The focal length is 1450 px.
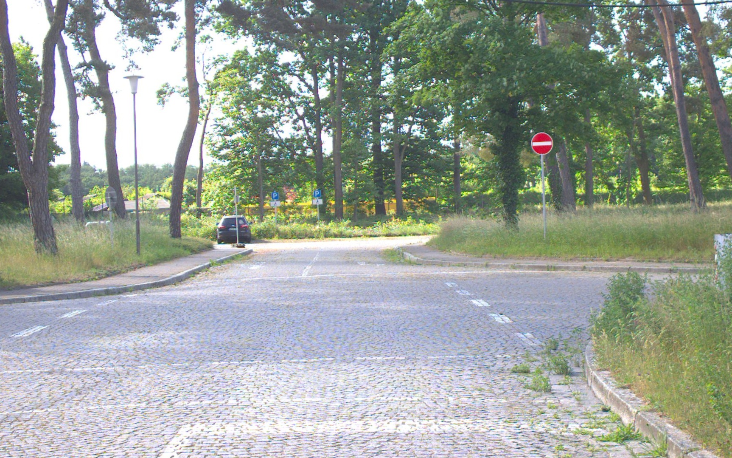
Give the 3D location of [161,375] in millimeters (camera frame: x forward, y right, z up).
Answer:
(13597, -1914, -1357)

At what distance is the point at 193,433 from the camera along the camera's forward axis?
987 centimetres

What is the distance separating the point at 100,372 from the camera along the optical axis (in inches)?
554

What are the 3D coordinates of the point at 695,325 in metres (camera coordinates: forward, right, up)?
(10.96, 2.48, -0.72)

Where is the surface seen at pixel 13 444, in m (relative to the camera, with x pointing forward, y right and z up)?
(9.74, -2.36, -1.43)

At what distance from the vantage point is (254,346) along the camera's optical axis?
52.3 feet

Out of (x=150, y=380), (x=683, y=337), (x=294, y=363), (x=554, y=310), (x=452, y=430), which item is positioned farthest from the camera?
(x=554, y=310)

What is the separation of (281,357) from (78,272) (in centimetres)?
1960

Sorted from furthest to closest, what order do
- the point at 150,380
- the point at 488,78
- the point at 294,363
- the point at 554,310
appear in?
the point at 488,78 > the point at 554,310 > the point at 294,363 > the point at 150,380

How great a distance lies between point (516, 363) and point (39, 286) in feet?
61.4

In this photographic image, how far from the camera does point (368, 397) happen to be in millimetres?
11627

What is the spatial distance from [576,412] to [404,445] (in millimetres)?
2029

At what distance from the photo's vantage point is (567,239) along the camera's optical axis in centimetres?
3861

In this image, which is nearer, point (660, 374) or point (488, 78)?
point (660, 374)

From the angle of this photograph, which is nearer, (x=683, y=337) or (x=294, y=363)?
(x=683, y=337)

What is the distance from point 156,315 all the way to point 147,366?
6.71m

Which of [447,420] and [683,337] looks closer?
[447,420]

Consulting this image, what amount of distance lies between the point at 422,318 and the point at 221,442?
9.91 metres

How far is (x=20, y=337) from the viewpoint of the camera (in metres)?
18.4

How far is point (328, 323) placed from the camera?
18.8m

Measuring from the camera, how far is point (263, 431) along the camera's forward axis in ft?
32.4

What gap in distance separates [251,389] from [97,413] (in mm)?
1476

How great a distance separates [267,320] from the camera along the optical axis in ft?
64.2
